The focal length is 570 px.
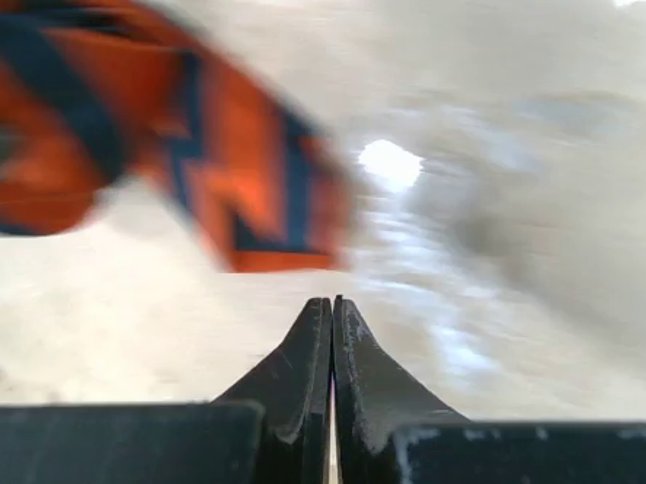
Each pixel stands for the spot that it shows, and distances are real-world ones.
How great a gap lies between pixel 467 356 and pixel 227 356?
107mm

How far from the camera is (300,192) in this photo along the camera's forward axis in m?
0.198

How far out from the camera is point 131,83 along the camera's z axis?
17.6cm

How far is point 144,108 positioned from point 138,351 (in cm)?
13.5

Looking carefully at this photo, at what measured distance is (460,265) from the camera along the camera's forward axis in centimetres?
18.9

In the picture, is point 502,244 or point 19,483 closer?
point 19,483

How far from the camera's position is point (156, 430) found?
1.31 inches

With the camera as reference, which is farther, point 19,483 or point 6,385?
point 6,385

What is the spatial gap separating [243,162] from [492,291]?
95 millimetres

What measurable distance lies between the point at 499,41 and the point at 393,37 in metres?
0.033

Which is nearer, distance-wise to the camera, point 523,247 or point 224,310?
point 523,247

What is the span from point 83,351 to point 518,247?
0.744ft

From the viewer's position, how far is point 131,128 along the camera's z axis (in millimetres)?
188

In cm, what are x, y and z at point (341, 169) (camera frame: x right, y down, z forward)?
(0.6, -2.5, 19.9)

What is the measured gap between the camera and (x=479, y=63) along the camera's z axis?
6.60 inches

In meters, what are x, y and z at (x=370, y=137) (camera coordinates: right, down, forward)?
(0.016, -0.035, 0.190)

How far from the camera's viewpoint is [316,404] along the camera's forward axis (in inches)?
3.20

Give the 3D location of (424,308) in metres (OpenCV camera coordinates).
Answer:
(0.035, 0.023, 0.200)

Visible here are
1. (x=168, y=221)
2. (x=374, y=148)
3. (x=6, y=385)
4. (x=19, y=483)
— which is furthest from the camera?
(x=6, y=385)

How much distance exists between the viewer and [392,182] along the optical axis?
19.1cm

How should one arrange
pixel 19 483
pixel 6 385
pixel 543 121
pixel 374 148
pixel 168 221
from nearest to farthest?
pixel 19 483 < pixel 543 121 < pixel 374 148 < pixel 168 221 < pixel 6 385

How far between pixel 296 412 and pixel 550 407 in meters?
0.142

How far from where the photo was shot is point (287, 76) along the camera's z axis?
19.8cm
